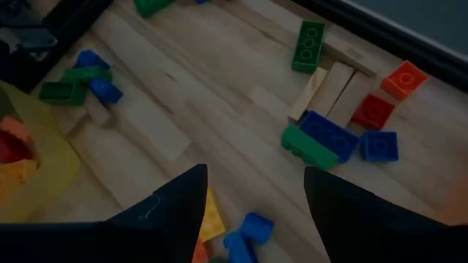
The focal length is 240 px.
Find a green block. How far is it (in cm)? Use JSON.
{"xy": [297, 142], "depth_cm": 27.0}
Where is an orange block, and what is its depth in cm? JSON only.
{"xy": [400, 84], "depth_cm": 27.1}
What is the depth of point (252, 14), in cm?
35.9
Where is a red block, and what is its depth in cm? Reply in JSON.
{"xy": [373, 113], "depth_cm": 26.9}
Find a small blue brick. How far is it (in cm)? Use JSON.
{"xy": [332, 136], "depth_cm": 27.0}
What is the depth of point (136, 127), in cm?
35.6
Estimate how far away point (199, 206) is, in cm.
9.1
